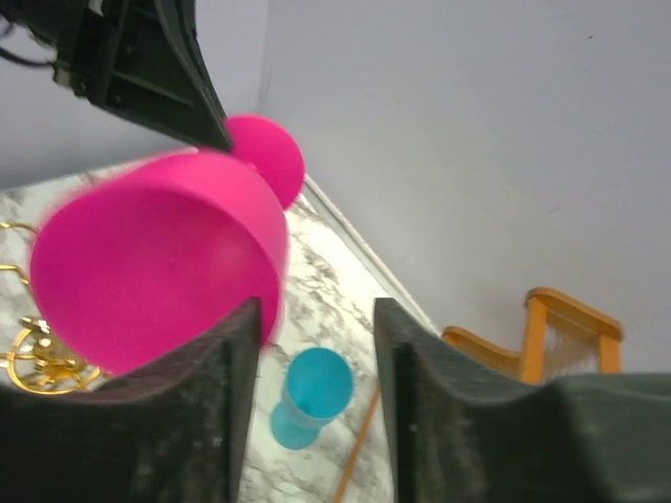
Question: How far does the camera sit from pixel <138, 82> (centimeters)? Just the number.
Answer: 24.7

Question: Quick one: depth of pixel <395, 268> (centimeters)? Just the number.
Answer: 80.6

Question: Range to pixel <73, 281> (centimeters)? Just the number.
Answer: 14.3

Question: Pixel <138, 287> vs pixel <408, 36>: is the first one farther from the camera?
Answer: no

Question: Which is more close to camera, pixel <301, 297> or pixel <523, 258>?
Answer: pixel <523, 258>

